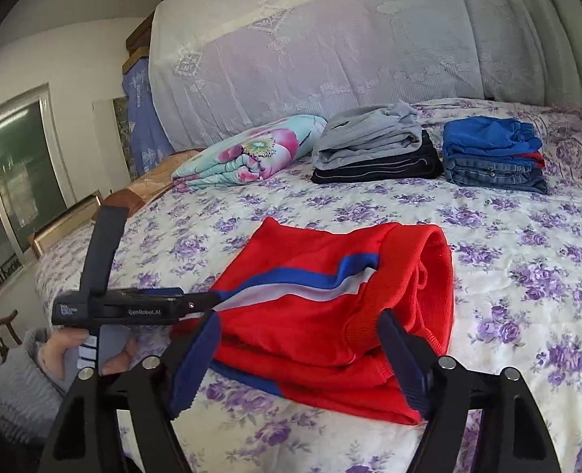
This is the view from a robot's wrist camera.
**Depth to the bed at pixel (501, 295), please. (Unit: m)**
The camera is 0.160 m from the bed at pixel (501, 295).

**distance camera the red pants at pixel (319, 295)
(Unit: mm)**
Close to 177 mm.

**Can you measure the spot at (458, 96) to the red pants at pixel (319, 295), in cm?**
My estimate is 80.7 cm.

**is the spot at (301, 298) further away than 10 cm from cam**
yes

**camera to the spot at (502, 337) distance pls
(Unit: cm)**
About 12.7 cm.

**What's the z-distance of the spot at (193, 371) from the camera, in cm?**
The depth is 7.6 cm.

